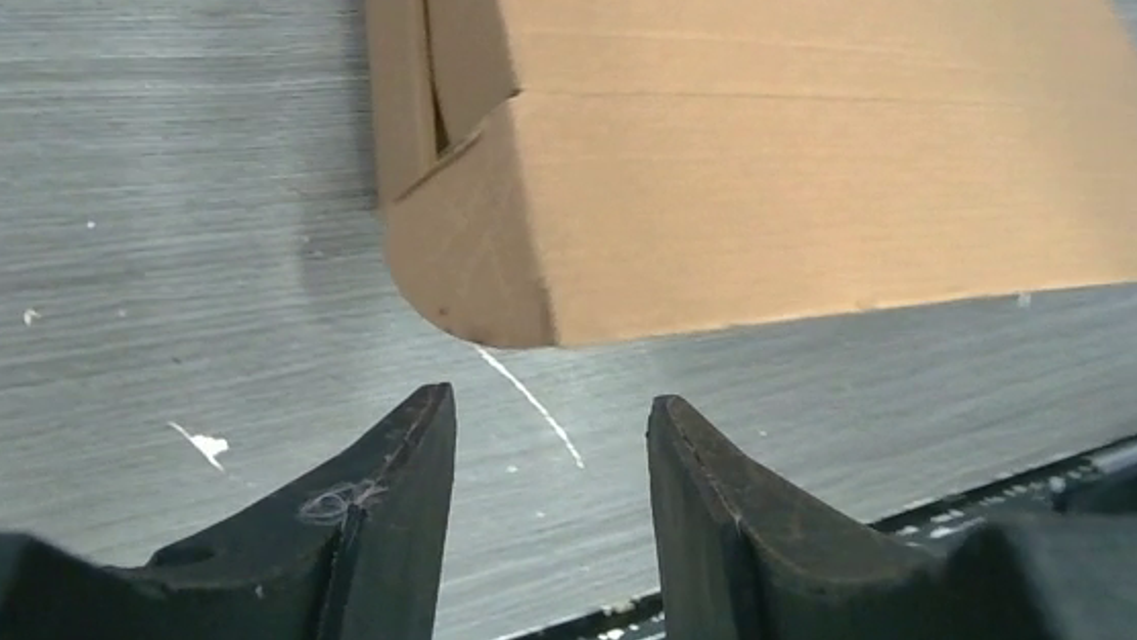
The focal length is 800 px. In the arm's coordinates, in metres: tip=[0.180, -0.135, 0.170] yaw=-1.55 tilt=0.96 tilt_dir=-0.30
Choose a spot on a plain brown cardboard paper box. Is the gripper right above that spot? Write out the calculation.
Plain brown cardboard paper box: at (720, 66)
Where the gripper would land: (364, 351)
Offset right in the image ≈ 0.062 m
Offset up in the image ≈ 0.079 m
Image right, in the arm's axes = (cos(yaw), sin(yaw)) = (cos(-1.55), sin(-1.55)) = (0.021, -1.000)
Image up, in the arm's axes = (-sin(yaw), cos(yaw)) = (1.000, 0.021)
Move = offset right × image right + offset up × image up = 0.062 × (0.021, -1.000) + 0.079 × (1.000, 0.021) = (0.080, -0.060) m
Goal = tip + move = (0.180, -0.135) + (0.080, -0.060) = (0.260, -0.195) m
Length of the move = √(0.080² + (-0.060)²) = 0.100 m
Lined up (within 0.02 m)? 0.100 ≥ 0.02, so no
